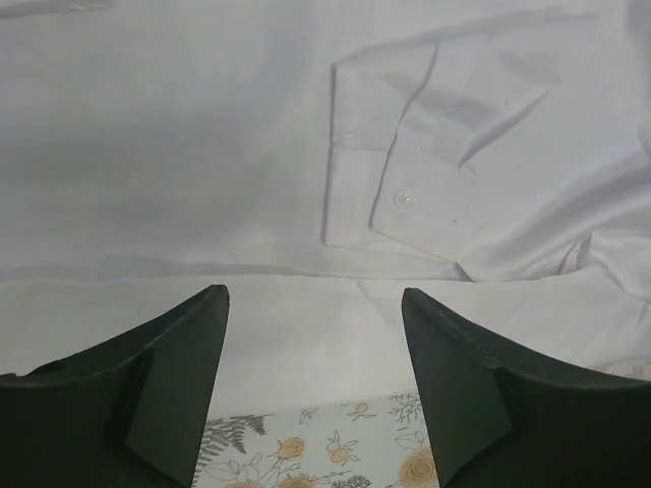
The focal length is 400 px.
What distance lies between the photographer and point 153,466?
0.277ft

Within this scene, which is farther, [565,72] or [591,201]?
[591,201]

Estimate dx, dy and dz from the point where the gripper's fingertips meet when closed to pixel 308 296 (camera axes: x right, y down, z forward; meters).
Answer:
(-0.004, 0.013, 0.102)

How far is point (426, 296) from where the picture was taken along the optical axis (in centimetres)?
13.3

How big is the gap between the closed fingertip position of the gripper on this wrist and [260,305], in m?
0.103

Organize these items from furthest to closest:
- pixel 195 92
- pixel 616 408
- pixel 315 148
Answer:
pixel 315 148
pixel 195 92
pixel 616 408

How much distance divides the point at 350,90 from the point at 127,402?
199 millimetres

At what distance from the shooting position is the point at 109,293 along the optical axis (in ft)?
0.724

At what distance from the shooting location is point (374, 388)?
0.284 m

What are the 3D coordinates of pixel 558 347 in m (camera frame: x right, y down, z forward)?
(0.191, 0.079, 0.313)

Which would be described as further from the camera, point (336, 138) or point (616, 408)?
point (336, 138)

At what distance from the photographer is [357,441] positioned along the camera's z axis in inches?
11.58

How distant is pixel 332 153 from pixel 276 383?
152 mm

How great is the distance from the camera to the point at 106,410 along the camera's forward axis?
0.215 feet

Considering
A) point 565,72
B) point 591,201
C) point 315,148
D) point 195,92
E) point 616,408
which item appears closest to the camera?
point 616,408

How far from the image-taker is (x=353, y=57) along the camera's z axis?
0.220 metres

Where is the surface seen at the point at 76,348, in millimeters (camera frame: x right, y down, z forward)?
(-138, 57, 226)

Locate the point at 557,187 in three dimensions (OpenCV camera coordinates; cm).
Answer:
(16.8, -4.2, 27.7)

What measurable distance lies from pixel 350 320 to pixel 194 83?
16.8 centimetres

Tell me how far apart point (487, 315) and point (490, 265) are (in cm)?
3.9

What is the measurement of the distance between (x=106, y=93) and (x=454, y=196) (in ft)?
0.682

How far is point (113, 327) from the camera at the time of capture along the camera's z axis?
228 mm

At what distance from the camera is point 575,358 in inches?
12.62

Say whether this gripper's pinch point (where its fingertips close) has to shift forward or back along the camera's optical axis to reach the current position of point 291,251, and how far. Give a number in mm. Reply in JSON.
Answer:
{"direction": "forward", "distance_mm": 92}

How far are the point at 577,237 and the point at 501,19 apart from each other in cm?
16.3

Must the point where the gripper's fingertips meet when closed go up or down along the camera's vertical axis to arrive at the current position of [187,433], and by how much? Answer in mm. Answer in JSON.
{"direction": "down", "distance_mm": 32}

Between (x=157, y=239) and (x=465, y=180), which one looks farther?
(x=465, y=180)
